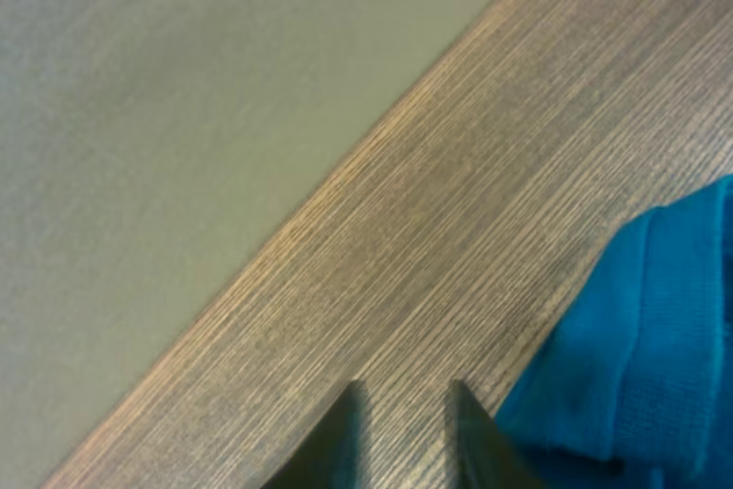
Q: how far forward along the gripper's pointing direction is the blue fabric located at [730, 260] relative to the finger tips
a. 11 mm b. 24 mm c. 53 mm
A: c. 53 mm
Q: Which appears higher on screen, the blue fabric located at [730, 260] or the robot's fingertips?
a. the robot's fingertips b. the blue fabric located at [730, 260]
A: b. the blue fabric located at [730, 260]
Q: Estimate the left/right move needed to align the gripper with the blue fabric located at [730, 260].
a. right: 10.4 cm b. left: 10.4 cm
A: a. right: 10.4 cm
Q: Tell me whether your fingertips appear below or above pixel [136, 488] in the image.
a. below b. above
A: b. above
